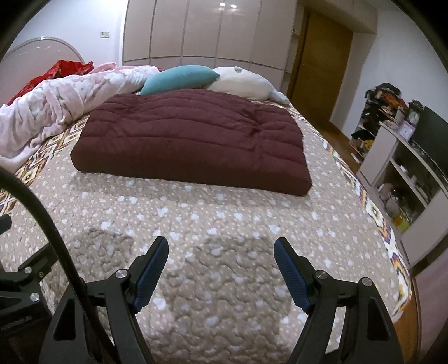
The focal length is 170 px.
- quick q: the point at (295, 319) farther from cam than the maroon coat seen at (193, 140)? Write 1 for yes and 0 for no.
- 0
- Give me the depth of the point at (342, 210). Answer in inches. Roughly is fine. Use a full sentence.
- Seen from the camera, the point at (342, 210) lies at a depth of 12 in.
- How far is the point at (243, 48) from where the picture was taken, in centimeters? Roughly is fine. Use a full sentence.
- From the viewpoint of this photo, the point at (243, 48) is 155 cm away.
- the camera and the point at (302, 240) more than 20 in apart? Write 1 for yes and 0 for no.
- 0
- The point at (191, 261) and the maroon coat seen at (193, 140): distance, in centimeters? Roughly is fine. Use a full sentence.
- The segment joining the point at (191, 261) and the maroon coat seen at (193, 140) has a length of 19 cm.
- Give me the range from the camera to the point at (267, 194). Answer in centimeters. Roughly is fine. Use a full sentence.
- The point at (267, 194) sits 31 cm from the camera.
